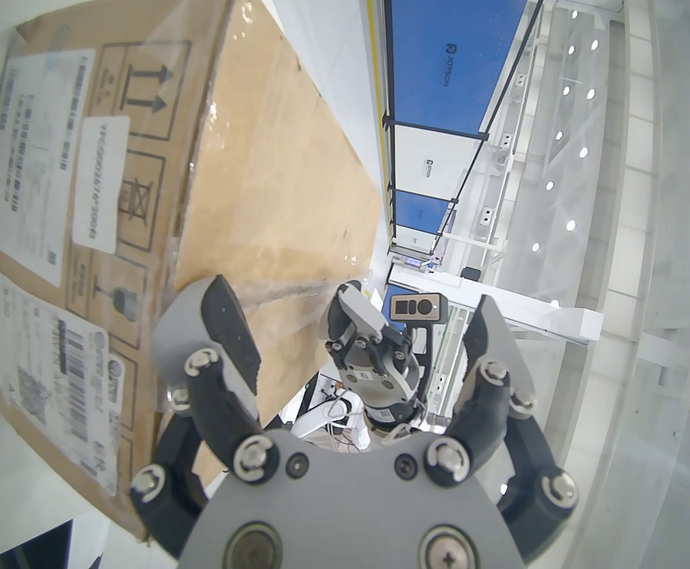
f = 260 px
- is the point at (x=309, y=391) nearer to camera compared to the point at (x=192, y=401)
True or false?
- false
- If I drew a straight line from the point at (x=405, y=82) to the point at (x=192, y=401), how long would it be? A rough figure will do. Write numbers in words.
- three thousand one hundred twenty-one millimetres
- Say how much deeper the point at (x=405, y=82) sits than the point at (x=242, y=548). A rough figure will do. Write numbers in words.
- two thousand three hundred seventy millimetres
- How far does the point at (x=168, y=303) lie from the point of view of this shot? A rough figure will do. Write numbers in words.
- ninety-one millimetres
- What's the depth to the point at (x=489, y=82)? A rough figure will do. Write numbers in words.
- two thousand one hundred one millimetres
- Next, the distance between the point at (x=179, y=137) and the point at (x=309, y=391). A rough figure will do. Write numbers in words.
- two thousand two hundred ninety-eight millimetres
